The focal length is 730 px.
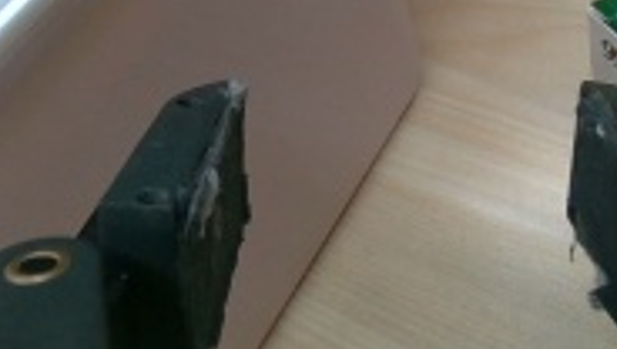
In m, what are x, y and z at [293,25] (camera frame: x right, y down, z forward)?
(-0.004, -0.037, 0.177)

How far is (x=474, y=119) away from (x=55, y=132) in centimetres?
14.2

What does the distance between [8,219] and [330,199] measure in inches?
4.17

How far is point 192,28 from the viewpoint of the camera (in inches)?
5.89

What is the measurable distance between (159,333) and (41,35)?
6.5 cm

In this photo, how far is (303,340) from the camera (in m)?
0.212

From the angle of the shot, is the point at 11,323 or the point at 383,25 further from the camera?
the point at 383,25

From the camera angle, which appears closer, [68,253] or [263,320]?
[68,253]

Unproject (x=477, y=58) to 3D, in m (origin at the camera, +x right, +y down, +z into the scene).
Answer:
(0.058, -0.040, 0.246)

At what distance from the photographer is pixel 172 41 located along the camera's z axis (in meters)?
0.146

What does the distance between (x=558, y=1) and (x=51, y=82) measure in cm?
18.6

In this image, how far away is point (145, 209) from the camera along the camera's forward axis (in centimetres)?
7.2

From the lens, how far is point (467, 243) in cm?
21.1

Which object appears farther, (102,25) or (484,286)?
(484,286)

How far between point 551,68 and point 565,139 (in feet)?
0.093

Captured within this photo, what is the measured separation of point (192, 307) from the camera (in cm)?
7.7

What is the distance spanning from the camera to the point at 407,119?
0.795 ft

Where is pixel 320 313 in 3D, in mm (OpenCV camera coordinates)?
(4, 39, 215)

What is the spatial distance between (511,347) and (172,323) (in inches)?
5.37

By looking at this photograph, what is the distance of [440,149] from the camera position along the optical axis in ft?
0.760

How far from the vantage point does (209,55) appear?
0.514ft

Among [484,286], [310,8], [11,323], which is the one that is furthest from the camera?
[484,286]

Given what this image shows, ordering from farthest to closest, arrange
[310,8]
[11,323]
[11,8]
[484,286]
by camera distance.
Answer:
1. [484,286]
2. [310,8]
3. [11,8]
4. [11,323]
